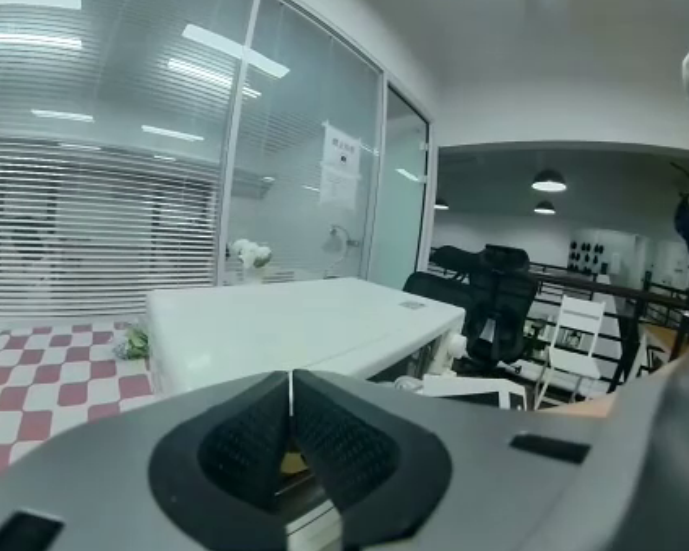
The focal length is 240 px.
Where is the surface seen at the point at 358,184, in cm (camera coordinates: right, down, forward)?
(10.1, -56.6, 149.2)

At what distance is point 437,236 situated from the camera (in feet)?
18.814

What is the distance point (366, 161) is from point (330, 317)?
1.456 metres

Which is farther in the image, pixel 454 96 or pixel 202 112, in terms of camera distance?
pixel 454 96

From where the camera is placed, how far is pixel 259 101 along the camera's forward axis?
860 millimetres

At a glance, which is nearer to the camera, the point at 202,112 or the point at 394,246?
the point at 202,112

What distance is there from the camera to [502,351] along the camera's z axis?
1.544 meters

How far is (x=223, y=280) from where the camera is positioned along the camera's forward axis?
0.924m

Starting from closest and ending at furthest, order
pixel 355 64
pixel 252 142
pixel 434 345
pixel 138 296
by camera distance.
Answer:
pixel 434 345, pixel 138 296, pixel 252 142, pixel 355 64

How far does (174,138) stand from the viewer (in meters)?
0.655

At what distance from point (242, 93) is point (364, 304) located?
3.301 ft

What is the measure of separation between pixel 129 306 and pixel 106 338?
19.5 centimetres

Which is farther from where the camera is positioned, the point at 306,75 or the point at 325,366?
the point at 306,75

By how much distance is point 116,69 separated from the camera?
16.25 inches

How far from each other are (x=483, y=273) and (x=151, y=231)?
190.9 centimetres

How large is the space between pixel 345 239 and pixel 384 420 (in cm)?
145.7

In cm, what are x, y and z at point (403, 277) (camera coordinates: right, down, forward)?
(54.7, 1.9, 231.7)

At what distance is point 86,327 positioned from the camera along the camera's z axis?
0.513 m

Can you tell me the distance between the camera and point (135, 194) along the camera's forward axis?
1.992ft

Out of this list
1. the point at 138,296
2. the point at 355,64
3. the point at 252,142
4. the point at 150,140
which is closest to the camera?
the point at 150,140

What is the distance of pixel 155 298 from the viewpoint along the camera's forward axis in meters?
0.248

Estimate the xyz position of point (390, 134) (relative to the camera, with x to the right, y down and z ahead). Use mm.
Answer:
(395, -1060, 1722)

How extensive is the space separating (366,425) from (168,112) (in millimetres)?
1029
